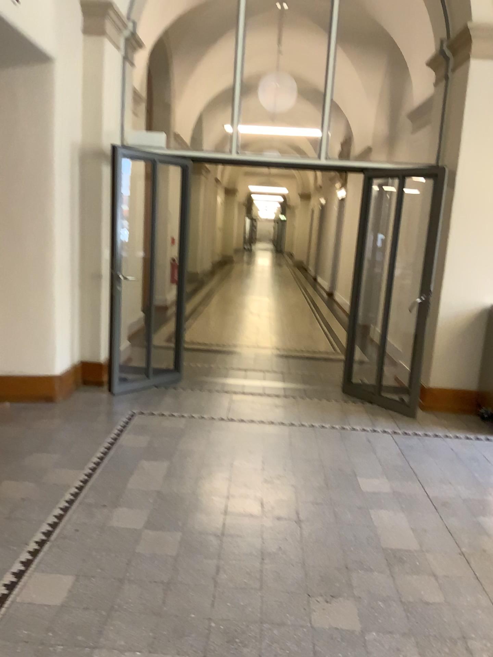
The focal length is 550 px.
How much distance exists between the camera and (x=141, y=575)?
95.0 inches

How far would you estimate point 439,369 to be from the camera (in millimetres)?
4988

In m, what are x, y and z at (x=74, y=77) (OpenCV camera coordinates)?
(-1.38, -1.98, 4.45)

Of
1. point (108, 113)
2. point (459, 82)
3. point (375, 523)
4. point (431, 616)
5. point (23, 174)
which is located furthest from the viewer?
point (108, 113)

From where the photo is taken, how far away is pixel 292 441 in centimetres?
402

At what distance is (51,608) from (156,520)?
2.45 ft

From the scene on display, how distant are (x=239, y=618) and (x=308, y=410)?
2632 mm

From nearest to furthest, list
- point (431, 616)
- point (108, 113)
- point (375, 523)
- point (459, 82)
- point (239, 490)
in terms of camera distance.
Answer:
1. point (431, 616)
2. point (375, 523)
3. point (239, 490)
4. point (459, 82)
5. point (108, 113)

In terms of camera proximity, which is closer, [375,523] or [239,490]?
[375,523]

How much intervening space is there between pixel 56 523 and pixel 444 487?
2285mm

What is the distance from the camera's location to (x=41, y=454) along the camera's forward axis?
11.6ft

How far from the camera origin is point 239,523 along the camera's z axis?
2.87 meters

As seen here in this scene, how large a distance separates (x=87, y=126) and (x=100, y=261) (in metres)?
1.17

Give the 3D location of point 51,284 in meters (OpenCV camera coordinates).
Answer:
(-1.55, -0.29, 4.39)

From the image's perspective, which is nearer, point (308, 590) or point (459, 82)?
point (308, 590)

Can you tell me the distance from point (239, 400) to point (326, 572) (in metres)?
2.43

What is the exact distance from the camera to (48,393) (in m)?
4.57

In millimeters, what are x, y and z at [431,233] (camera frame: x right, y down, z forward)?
(1620, -765, 4785)

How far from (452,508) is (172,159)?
11.7ft

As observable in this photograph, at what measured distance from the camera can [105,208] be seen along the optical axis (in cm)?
484

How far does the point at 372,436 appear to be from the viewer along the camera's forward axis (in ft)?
13.8

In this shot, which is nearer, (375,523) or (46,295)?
(375,523)

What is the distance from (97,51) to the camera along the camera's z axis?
15.5 feet
